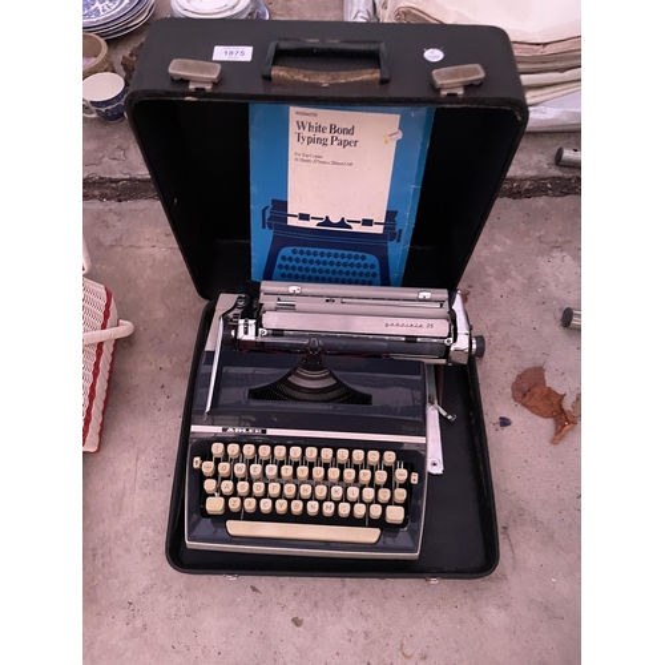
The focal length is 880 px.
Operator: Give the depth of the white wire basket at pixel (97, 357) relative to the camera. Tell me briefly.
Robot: 43.3 inches from the camera.
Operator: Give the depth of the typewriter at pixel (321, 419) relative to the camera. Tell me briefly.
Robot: 38.9 inches from the camera.
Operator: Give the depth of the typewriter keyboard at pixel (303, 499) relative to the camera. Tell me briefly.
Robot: 38.9 inches from the camera.
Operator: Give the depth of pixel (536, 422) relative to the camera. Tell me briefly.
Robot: 44.9 inches from the camera.
